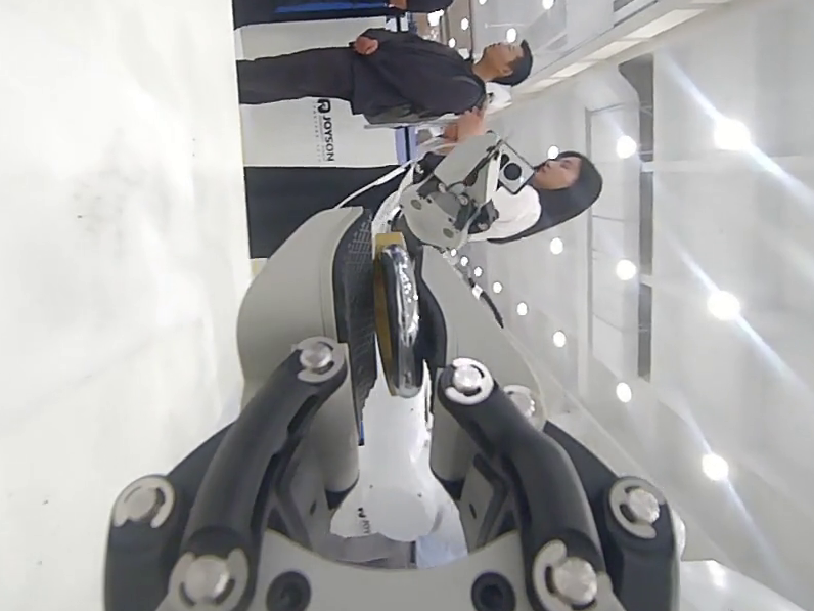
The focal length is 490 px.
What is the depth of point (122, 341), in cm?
34.0
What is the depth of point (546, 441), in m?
0.079
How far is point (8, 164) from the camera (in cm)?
23.6
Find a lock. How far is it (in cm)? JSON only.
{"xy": [394, 319], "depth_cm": 11.8}
